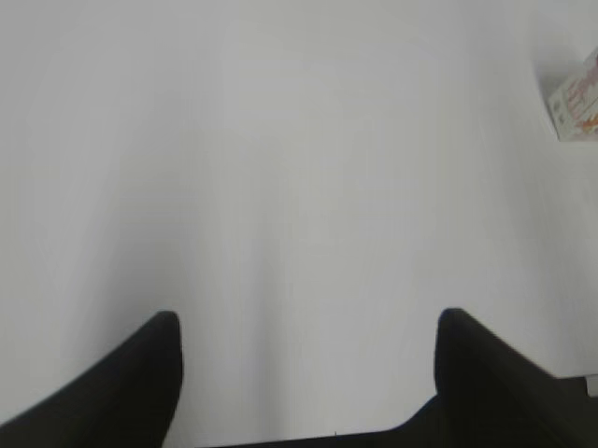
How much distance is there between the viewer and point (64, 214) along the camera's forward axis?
0.391m

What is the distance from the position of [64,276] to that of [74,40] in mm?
253

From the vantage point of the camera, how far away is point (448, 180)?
421 mm

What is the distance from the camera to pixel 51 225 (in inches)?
15.23

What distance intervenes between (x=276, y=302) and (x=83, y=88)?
0.283 metres

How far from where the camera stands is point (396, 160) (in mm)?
429

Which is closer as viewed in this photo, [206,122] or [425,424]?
[425,424]

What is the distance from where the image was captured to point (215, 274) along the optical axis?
1.228 feet

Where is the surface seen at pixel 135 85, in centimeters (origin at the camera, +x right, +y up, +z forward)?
(-16.0, 12.1, 45.3)

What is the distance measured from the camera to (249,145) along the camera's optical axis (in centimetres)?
43.0

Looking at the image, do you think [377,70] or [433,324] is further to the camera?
[377,70]

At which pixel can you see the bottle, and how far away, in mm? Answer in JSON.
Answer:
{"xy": [579, 102], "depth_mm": 418}

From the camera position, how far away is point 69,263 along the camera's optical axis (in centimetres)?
37.3

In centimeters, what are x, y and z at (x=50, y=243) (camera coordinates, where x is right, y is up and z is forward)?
(-20.3, -2.8, 38.0)

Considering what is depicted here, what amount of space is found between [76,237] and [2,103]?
165 mm

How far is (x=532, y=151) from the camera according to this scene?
0.438 metres

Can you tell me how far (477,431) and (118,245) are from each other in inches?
13.45
